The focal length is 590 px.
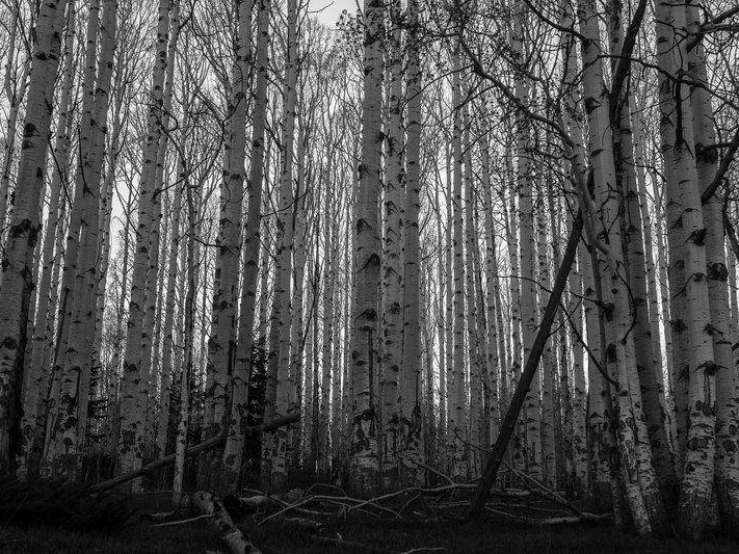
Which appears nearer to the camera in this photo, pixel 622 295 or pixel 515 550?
pixel 515 550

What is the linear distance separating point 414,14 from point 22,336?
454 centimetres

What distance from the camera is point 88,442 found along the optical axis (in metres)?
12.8

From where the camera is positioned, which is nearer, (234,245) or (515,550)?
(515,550)

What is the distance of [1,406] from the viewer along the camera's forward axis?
15.1ft

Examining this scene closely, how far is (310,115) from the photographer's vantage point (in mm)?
12618

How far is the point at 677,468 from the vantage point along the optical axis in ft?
19.7

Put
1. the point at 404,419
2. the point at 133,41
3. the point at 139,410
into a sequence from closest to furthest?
the point at 404,419 → the point at 139,410 → the point at 133,41

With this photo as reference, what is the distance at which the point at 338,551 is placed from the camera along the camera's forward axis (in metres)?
3.60

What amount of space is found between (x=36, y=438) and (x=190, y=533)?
6.01m

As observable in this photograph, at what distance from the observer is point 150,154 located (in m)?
9.92

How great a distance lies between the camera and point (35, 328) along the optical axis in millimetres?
10153

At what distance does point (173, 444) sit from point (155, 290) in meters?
6.34

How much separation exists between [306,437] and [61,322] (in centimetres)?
1566

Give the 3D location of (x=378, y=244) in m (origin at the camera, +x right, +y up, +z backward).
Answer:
(0.10, 0.34, -6.13)

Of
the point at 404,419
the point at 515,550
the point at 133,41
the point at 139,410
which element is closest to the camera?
the point at 515,550

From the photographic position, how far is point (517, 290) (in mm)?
13411

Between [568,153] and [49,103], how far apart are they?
460 centimetres

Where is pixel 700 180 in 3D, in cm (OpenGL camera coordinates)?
(298, 87, -531)

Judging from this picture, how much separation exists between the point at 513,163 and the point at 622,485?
15.9 m

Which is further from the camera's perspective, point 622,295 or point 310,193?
point 310,193

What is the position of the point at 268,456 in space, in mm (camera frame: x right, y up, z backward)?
(-1924, -3431, -11244)

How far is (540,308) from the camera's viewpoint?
42.9ft
